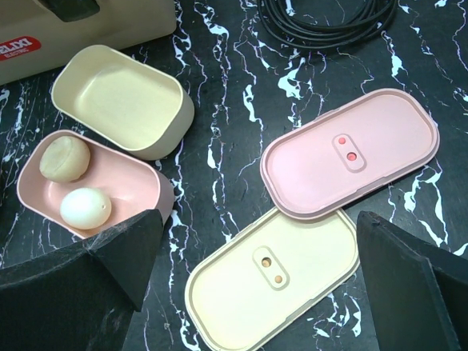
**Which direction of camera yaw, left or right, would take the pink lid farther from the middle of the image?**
left

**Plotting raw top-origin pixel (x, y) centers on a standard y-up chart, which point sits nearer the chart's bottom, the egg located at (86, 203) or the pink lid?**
the pink lid

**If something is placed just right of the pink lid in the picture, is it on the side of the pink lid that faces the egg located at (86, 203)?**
no

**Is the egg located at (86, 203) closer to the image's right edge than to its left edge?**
no

